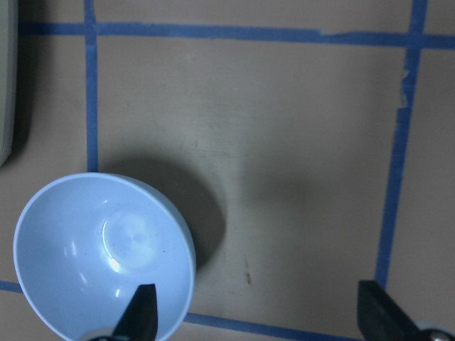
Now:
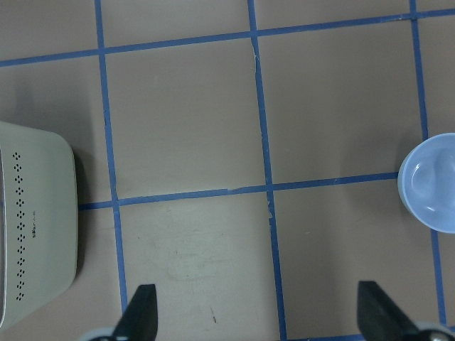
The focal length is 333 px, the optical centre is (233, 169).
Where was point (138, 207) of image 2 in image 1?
[133, 42]
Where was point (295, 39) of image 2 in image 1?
out of view
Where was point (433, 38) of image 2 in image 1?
out of view
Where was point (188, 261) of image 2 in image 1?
[215, 166]
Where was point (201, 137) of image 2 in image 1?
out of view
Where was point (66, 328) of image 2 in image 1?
out of view
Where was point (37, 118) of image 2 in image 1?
out of view
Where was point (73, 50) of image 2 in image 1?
out of view
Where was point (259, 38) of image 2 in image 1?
out of view
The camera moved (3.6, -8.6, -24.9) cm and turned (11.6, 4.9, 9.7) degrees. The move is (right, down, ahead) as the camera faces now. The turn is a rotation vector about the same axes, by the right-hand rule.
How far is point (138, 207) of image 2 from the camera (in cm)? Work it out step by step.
Same point in image 1: (133, 42)
Lens distortion: small
Corrected for the turn = (133, 42) rotated by (-11.6, -4.9, -9.7) degrees = (93, 132)
Parallax in y = 132 − 207 = -75 px
Pixels from centre = 132 − 169 = -37 px
Depth = (focal length × move down − pixels from centre × move ahead) / parallax = (333 × (-8.6) − (-37) × (-24.9)) / (-75) = (-2863.8 − 921.3) / (-75) = -3785.1 / (-75) = 50.5 cm
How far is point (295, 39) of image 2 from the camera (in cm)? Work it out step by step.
Same point in image 1: out of view, so can't triangulate
Estimated depth ≈ 48.7 cm
